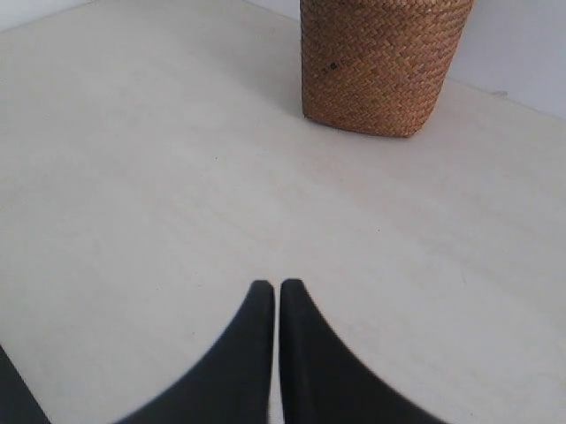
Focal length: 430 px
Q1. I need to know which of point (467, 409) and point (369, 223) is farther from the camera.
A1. Point (369, 223) is deeper.

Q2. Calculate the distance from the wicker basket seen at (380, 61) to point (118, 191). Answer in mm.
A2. ~334 millimetres

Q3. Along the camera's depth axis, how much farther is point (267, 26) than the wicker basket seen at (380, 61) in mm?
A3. by 328 millimetres

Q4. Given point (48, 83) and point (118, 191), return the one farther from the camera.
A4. That would be point (48, 83).

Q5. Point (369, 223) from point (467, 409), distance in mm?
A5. Best guess: 195 millimetres.

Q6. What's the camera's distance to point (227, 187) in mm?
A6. About 512 millimetres.

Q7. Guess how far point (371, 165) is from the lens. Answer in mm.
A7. It's roughly 537 millimetres from the lens.

